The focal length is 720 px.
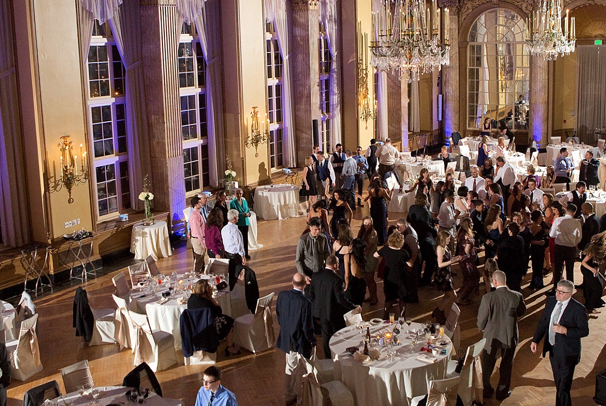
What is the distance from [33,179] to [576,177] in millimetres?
11597

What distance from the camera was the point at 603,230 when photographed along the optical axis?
10.3 meters

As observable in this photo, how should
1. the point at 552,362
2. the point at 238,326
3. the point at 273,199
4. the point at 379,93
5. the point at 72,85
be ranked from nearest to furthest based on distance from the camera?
the point at 552,362
the point at 238,326
the point at 72,85
the point at 273,199
the point at 379,93

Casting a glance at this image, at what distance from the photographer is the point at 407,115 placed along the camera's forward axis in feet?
69.9

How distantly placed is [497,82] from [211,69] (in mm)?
11103

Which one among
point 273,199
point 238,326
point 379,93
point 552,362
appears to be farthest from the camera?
point 379,93

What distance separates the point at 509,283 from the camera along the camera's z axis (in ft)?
31.0

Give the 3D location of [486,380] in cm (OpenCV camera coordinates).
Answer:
(181, 174, 724)

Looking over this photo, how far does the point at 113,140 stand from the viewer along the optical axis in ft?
41.6

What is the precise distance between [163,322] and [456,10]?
16.7 meters

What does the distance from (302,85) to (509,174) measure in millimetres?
5552

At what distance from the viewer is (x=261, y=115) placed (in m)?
15.4

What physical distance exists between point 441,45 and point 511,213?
9.34 feet

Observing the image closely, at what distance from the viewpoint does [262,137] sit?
609 inches

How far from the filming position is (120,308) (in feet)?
28.3

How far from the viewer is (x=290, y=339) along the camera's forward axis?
7.25 m

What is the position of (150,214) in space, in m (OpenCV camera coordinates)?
(-2.74, 0.20, 13.04)

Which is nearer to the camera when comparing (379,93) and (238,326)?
(238,326)

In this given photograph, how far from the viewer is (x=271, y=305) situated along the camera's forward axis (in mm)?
8665

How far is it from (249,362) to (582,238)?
5.20 meters

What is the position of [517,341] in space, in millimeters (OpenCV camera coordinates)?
(2158, 1387, 7401)

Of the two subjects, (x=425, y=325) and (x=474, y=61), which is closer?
(x=425, y=325)

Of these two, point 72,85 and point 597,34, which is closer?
point 72,85
